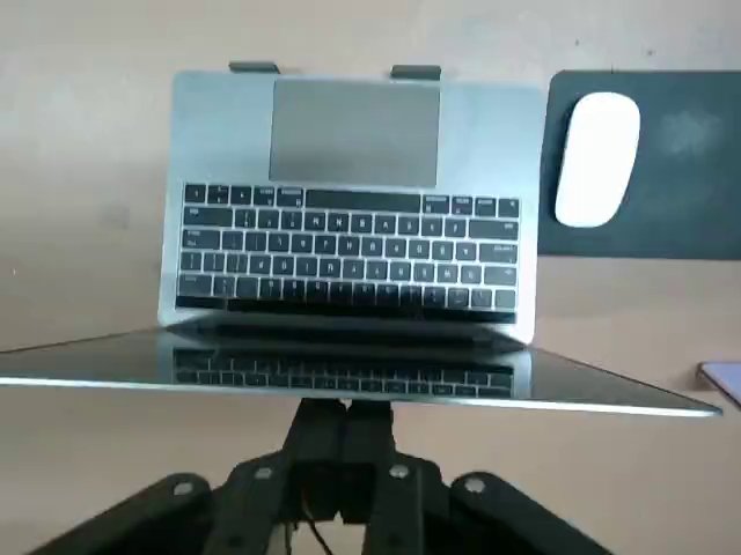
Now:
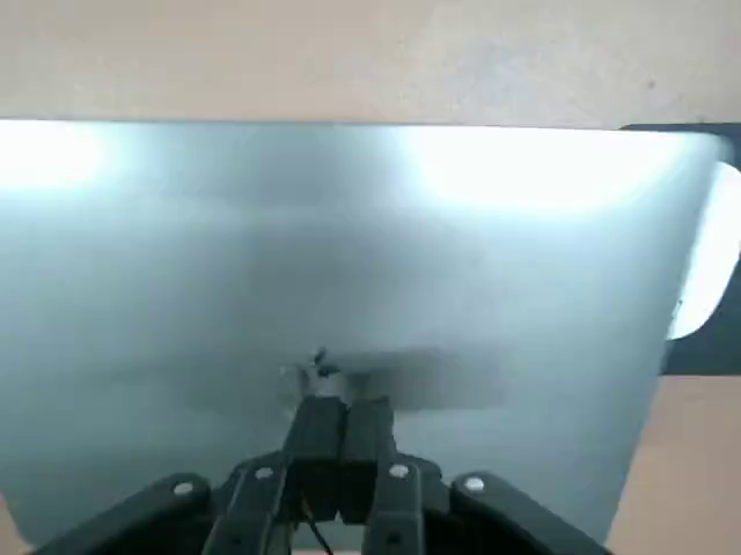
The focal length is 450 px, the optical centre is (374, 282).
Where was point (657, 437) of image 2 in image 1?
[591, 306]
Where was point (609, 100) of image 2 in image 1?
[550, 52]
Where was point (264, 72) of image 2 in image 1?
[319, 30]
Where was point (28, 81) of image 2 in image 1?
[164, 35]
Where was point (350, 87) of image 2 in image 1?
[376, 41]
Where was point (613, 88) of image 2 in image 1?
[552, 44]
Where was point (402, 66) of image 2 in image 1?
[411, 28]
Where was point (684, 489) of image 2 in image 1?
[612, 350]
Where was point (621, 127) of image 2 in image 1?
[558, 72]
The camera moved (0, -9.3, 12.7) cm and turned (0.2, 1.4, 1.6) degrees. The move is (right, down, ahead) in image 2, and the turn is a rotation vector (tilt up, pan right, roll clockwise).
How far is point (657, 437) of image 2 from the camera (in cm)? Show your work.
Same point in image 1: (591, 306)
Lens distortion: small
With the camera's turn undone = (591, 306) rotated by (-0.2, -1.4, -1.6) degrees = (578, 301)
Disparity in y = 301 - 437 = -136 px
Pixels from centre = 301 - 282 = 19 px
Depth = (focal length × move down - pixels from centre × move ahead) / disparity = (450 × (-9.3) - 19 × 12.7) / (-136) = (-4185 - 241.3) / (-136) = -4426.3 / (-136) = 32.5 cm
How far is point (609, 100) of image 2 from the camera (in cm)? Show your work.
Same point in image 1: (550, 52)
Lens distortion: small
With the camera's turn undone = (550, 52) rotated by (-0.2, -1.4, -1.6) degrees = (531, 51)
Disparity in x = 531 - 609 = -78 px
Pixels from centre = 531 - 374 = 157 px
Depth = (focal length × move right - pixels from centre × move ahead) / disparity = (450 × 0 - 157 × 12.7) / (-78) = (0 - 1993.9) / (-78) = -1993.9 / (-78) = 25.6 cm
